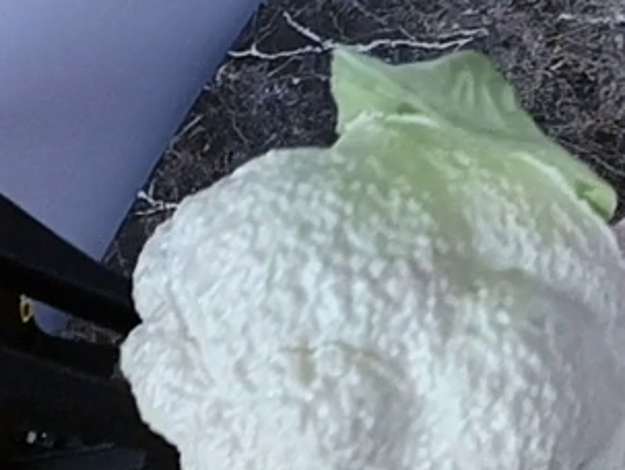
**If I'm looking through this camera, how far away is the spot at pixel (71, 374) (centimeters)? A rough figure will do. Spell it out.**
twelve centimetres

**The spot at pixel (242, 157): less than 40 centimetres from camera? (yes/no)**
no

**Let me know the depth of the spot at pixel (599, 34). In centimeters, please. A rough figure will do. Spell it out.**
forty-one centimetres

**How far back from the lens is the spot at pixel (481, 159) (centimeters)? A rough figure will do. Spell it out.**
ten centimetres

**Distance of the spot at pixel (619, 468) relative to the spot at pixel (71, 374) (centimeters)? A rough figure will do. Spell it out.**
ten centimetres

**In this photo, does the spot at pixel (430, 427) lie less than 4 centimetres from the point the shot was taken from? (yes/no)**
no

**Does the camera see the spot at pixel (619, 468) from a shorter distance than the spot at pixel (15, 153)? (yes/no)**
yes

